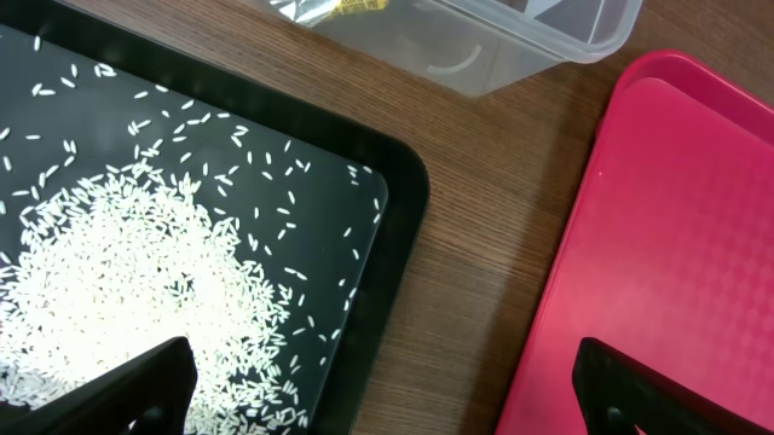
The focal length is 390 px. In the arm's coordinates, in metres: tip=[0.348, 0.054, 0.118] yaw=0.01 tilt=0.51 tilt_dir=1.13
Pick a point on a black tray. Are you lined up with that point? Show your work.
Black tray: at (68, 28)
Where the gripper would land: (331, 279)
Gap right in the image ≈ -0.118 m
Gap up in the image ≈ 0.116 m
Image right, in the arm's axes = (cos(yaw), sin(yaw)) = (cos(0.01), sin(0.01)) = (1.000, 0.010)
Image up, in the arm's axes = (-sin(yaw), cos(yaw)) = (-0.010, 1.000)
Move = gap right * image right + gap up * image up = -0.118 * (1.000, 0.010) + 0.116 * (-0.010, 1.000) = (-0.119, 0.115) m
New position = tip + move = (0.348, 0.054) + (-0.119, 0.115) = (0.229, 0.169) m
Distance to move = sqrt((-0.119)^2 + 0.115^2) = 0.165 m
Lined up (within 0.02 m)? 0.165 >= 0.02, so no
